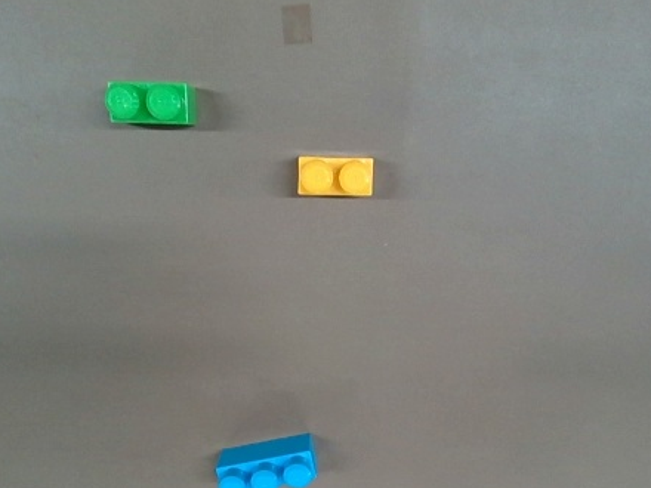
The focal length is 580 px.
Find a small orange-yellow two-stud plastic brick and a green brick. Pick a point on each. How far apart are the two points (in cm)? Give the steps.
Small orange-yellow two-stud plastic brick: pixel (323, 176), depth ≈ 46.9 cm
Green brick: pixel (135, 102), depth ≈ 44.5 cm
Difference in the image plane ≈ 15.6 cm
Depth difference = 46.9 - 44.5 = 2.4 cm
Straight-line distance = sqrt(difference in the image plane^2 + depth difference^2) = sqrt(15.6^2 + 2.4^2) = 15.8 cm
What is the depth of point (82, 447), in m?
0.589
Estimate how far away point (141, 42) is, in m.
0.475
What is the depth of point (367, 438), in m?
0.594
